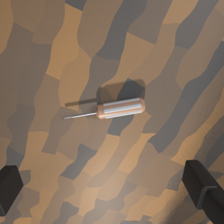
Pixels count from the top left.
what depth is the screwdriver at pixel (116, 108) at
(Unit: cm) approximately 18.0cm
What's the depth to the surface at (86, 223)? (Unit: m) approximately 0.296m
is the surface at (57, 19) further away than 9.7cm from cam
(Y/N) Y
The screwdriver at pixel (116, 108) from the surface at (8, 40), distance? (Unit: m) approximately 0.133m
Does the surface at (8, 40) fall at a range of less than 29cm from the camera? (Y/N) Y
